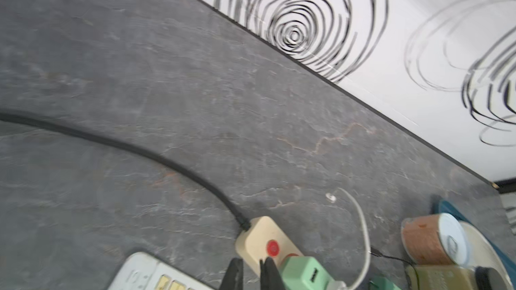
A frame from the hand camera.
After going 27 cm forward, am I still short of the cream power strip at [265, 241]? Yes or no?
no

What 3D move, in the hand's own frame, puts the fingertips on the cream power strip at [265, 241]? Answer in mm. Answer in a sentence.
It's 14 mm to the right, 124 mm down and 114 mm forward in the gripper's frame.

